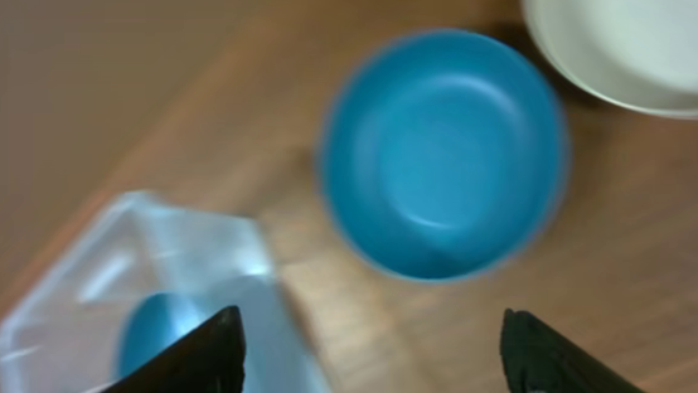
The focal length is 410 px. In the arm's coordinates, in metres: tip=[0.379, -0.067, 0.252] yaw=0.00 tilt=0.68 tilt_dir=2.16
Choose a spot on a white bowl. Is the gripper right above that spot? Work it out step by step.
White bowl: at (665, 28)
Spot straight below the gripper: (517, 254)
Error right in the picture ~ 0.114 m
Error up in the picture ~ 0.172 m
Picture right, in the arm's axes = (cos(yaw), sin(yaw)) = (cos(0.00), sin(0.00)) = (1.000, 0.000)
Picture up, in the arm's axes = (-sin(yaw), cos(yaw)) = (0.000, 1.000)
Move = error right * picture right + error up * picture up = 0.114 * (1.000, 0.000) + 0.172 * (0.000, 1.000) = (0.114, 0.172) m
New position = tip + move = (0.379, -0.067) + (0.114, 0.172) = (0.493, 0.105) m
Length of the move = sqrt(0.114**2 + 0.172**2) = 0.206 m
Lined up (within 0.02 m)? 0.206 >= 0.02, so no
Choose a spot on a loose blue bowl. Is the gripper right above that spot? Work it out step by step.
Loose blue bowl: at (444, 153)
Spot straight below the gripper: (517, 254)
Error right in the picture ~ -0.060 m
Error up in the picture ~ 0.089 m
Picture right, in the arm's axes = (cos(yaw), sin(yaw)) = (cos(0.00), sin(0.00)) = (1.000, 0.000)
Picture up, in the arm's axes = (-sin(yaw), cos(yaw)) = (0.000, 1.000)
Move = error right * picture right + error up * picture up = -0.060 * (1.000, 0.000) + 0.089 * (0.000, 1.000) = (-0.060, 0.089) m
New position = tip + move = (0.379, -0.067) + (-0.060, 0.089) = (0.319, 0.022) m
Length of the move = sqrt((-0.060)**2 + 0.089**2) = 0.107 m
Lined up (within 0.02 m)? 0.107 >= 0.02, so no
